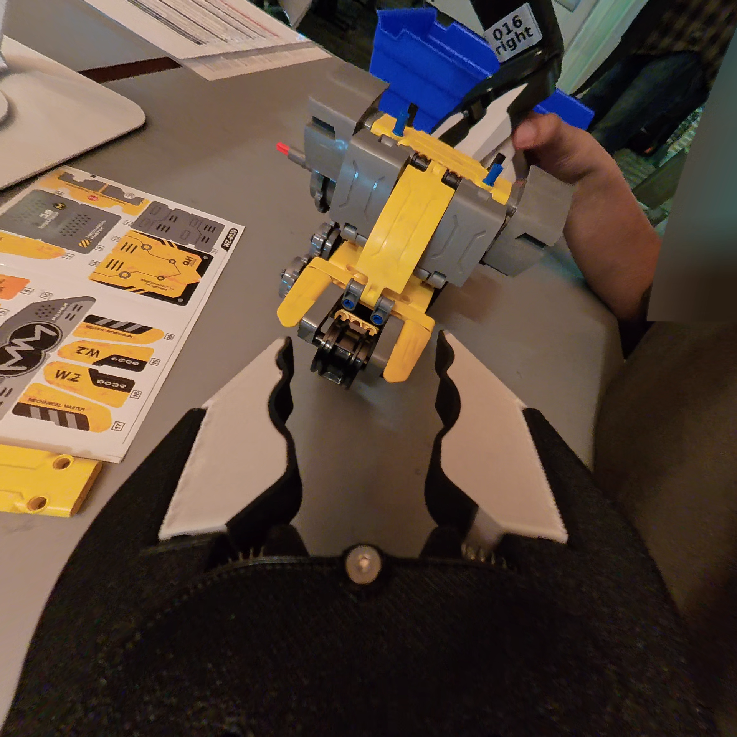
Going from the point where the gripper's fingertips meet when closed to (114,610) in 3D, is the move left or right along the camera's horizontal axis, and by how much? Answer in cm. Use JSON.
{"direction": "left", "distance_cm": 4.1}

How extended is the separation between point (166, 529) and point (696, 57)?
2.12m

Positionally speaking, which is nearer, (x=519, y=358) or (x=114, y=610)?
(x=114, y=610)

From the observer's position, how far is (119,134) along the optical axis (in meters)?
0.25

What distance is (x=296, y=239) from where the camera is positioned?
0.868 feet

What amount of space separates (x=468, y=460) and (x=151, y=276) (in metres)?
0.22

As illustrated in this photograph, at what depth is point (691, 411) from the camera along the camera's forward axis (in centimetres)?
20.4

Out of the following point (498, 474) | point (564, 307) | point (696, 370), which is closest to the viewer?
point (498, 474)

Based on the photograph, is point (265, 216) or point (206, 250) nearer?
point (206, 250)

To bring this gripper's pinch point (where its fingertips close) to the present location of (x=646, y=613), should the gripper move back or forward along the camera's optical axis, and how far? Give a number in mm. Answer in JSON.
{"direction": "back", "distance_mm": 103}

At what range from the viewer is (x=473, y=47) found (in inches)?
17.81

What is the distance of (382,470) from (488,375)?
10.7 centimetres

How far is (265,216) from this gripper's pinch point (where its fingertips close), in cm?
18.4

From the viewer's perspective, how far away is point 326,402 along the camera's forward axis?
19.8 cm

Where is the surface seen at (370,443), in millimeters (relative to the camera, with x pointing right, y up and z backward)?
(1, -47, -193)

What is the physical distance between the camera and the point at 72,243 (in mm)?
193

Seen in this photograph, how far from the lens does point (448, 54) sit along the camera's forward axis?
465mm

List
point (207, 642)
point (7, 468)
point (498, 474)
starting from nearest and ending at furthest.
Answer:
1. point (207, 642)
2. point (498, 474)
3. point (7, 468)

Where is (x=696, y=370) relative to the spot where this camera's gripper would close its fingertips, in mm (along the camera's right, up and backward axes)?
(232, -16, -66)

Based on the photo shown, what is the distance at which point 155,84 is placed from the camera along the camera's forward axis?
0.31m

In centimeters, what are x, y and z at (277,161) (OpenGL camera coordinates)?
(-9.2, 20.9, -31.2)

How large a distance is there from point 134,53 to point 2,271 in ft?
1.03

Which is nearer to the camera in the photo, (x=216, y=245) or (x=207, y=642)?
(x=207, y=642)

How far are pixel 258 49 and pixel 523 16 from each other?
1.201 ft

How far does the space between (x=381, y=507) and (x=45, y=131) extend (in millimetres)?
356

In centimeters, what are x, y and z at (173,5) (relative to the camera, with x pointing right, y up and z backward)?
(-25.6, 47.6, -40.5)

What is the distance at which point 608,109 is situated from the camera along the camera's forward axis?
1459mm
